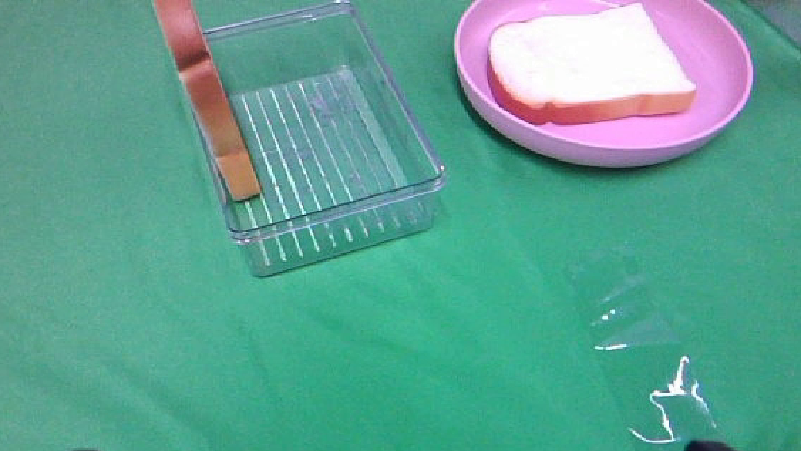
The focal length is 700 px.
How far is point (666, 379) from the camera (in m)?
0.40
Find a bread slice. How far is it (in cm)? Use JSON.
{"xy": [558, 67], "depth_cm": 50.1}
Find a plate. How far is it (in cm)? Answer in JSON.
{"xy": [710, 49], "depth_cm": 53.2}
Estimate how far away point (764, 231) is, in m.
0.45
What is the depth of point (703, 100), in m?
0.51
